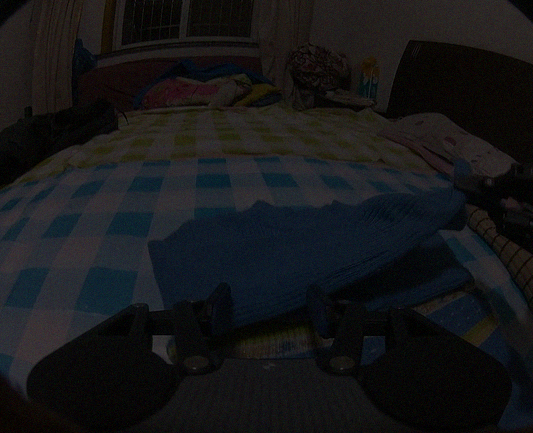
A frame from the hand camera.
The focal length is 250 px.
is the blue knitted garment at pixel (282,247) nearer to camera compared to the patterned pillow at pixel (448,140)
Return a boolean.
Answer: true
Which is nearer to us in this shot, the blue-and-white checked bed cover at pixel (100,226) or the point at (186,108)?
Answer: the blue-and-white checked bed cover at pixel (100,226)
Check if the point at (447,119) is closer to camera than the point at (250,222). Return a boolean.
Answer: false
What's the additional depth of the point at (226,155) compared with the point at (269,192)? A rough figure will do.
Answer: 0.12 meters
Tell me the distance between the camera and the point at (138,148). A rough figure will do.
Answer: 0.50 meters
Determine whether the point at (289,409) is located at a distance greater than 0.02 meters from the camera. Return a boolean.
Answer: true
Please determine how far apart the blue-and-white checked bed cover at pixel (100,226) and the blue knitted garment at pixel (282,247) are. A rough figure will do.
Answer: 0.23 meters
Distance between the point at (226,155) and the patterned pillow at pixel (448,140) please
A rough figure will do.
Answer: 0.74 meters
